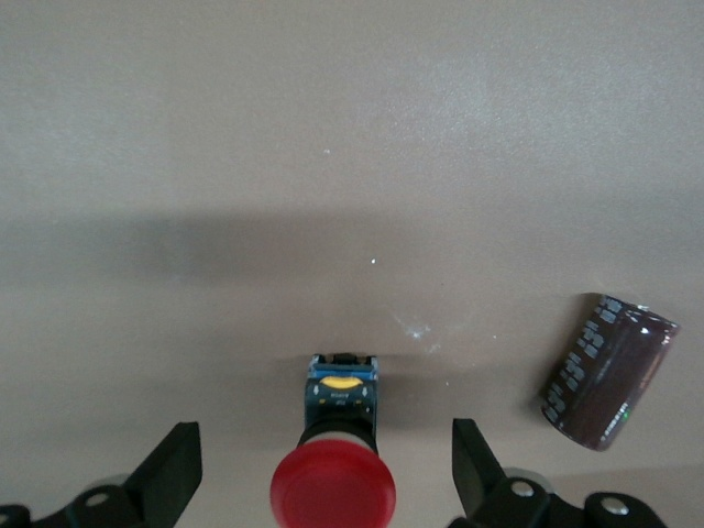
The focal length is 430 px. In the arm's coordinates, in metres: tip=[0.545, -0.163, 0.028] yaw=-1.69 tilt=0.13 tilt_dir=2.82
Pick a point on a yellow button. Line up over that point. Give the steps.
Yellow button: pixel (343, 384)
Where the gripper would land: (328, 429)
Gap right in the image ≈ 0.007 m
Gap up in the image ≈ 0.020 m
Image right, in the arm's axes = (cos(yaw), sin(yaw)) = (cos(-1.69), sin(-1.69)) = (-0.119, -0.993)
Image up, in the arm's axes = (-sin(yaw), cos(yaw)) = (0.993, -0.119)
Move = gap right * image right + gap up * image up = 0.007 * (-0.119, -0.993) + 0.020 * (0.993, -0.119) = (0.019, -0.009) m
Target = tip + move = (0.545, -0.163) + (0.019, -0.009) = (0.564, -0.172) m
Length of the move = sqrt(0.019^2 + (-0.009)^2) = 0.021 m
Already lined up (within 0.02 m)? 0.021 >= 0.02, so no
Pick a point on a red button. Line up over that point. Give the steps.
Red button: pixel (331, 483)
Where the gripper would land: (328, 429)
Gap right in the image ≈ 0.005 m
Gap up in the image ≈ 0.010 m, after correcting for the viewing angle (in raw pixels, the point is below the landing spot)
Image right, in the arm's axes = (cos(yaw), sin(yaw)) = (cos(-1.69), sin(-1.69)) = (-0.119, -0.993)
Image up, in the arm's axes = (-sin(yaw), cos(yaw)) = (0.993, -0.119)
Move = gap right * image right + gap up * image up = 0.005 * (-0.119, -0.993) + 0.010 * (0.993, -0.119) = (0.009, -0.006) m
Target = tip + move = (0.545, -0.163) + (0.009, -0.006) = (0.554, -0.169) m
Length of the move = sqrt(0.009^2 + (-0.006)^2) = 0.011 m
Already lined up (within 0.02 m)? 0.011 < 0.02, so yes
